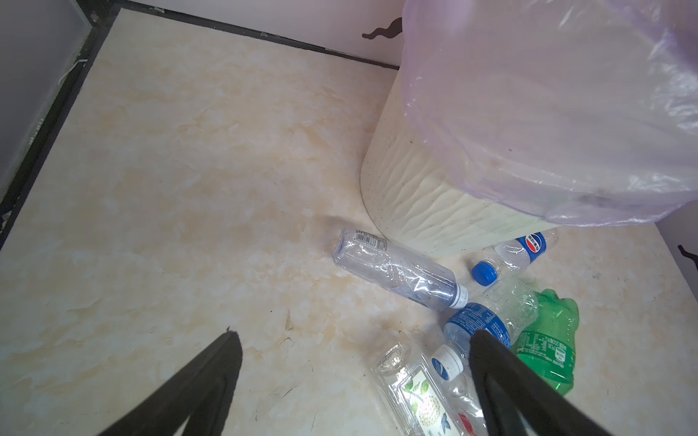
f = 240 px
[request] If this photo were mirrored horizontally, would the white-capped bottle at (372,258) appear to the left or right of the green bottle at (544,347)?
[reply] right
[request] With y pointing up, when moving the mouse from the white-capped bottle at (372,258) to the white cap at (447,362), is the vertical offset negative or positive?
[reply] negative
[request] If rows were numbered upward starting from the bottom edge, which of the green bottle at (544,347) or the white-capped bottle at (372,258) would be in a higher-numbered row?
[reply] the white-capped bottle
